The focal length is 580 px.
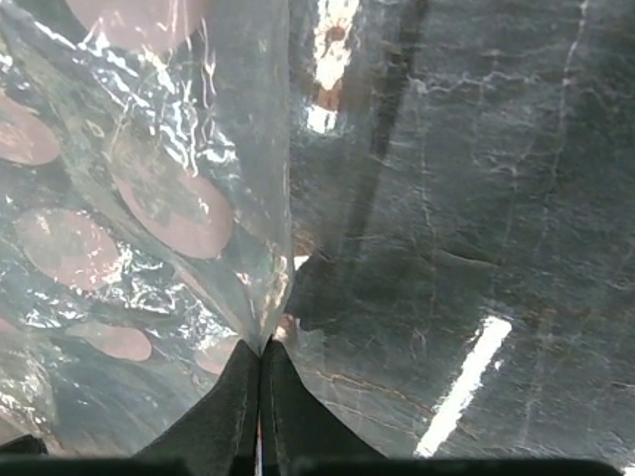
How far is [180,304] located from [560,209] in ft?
0.362

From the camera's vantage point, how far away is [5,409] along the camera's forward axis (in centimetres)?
30.0

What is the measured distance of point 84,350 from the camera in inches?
8.55

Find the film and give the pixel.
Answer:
(68, 184)

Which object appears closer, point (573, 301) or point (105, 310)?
point (573, 301)

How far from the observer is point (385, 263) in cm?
12.7

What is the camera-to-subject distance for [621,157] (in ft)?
0.310

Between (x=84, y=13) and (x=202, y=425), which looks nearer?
(x=202, y=425)

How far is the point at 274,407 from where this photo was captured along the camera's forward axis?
3.77 inches

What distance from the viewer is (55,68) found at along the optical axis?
14.1 cm

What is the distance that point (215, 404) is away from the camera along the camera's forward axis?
0.315 ft

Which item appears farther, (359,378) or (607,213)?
(359,378)

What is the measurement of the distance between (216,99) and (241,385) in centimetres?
6.0

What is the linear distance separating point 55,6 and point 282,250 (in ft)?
0.253

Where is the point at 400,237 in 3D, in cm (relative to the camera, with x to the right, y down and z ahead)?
(1.7, 0.0, 12.1)

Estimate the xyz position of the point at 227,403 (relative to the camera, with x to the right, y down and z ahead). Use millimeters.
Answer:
(-16, 28, 97)

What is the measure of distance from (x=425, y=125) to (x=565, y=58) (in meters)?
0.024

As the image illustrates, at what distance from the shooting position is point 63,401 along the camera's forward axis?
25.4cm
